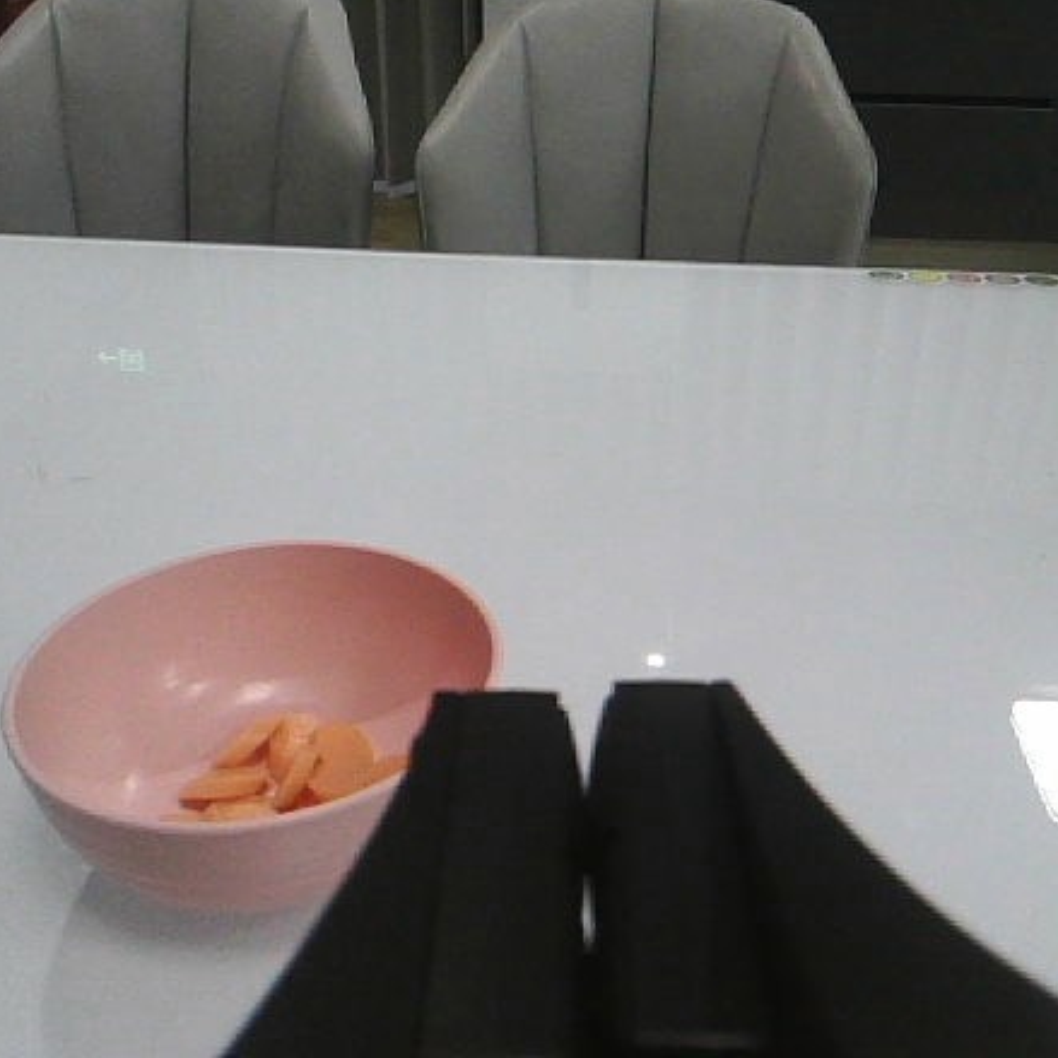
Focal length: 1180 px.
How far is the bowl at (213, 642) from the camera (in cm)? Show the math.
Real size ≈ 12.5 cm
Edges: (104, 872), (350, 544)
Size in the image = √((350 - 104)² + (872 - 544)²) = 410 px
Distance = focal length × real size / size in the image = 1180 × 12.5 / 410 = 36.0 cm
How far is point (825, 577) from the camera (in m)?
0.502
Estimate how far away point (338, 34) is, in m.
1.296
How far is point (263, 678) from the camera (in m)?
0.392
